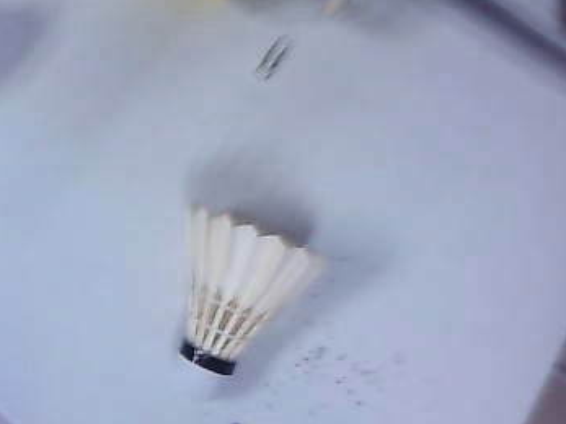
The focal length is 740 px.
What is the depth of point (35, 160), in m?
0.381
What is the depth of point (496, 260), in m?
0.372
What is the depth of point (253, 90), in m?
0.393
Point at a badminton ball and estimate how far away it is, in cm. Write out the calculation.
Pixel: (248, 269)
Edge pixels: (202, 365), (261, 231)
Size in pixels = sqrt((261 - 202)^2 + (365 - 231)^2) = 146 px
Actual size ≈ 6.8 cm
Distance = focal length * actual size / size in pixels = 740 * 6.8 / 146 = 34.5 cm
